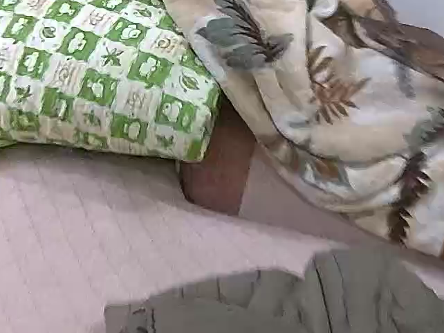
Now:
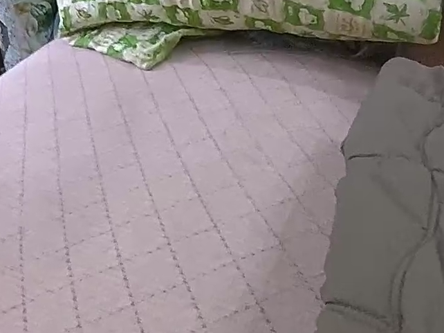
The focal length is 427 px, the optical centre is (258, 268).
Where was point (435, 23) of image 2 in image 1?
[198, 148]
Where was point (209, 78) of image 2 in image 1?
[17, 194]
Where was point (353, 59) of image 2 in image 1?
[138, 161]
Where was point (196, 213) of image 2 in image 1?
out of view
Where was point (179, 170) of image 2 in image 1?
out of view
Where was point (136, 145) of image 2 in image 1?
out of view
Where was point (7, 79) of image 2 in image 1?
out of view
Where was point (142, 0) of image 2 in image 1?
out of view
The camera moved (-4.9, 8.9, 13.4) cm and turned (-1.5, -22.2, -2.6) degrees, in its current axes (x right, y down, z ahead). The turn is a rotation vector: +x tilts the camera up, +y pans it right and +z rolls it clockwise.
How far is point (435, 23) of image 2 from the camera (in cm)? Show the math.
Match in image 1: (198, 148)
Lens distortion: too large to triangulate
Estimated depth ≈ 34.9 cm
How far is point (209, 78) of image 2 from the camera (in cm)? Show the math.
Match in image 1: (17, 194)
Lens distortion: too large to triangulate
Estimated depth ≈ 43.8 cm
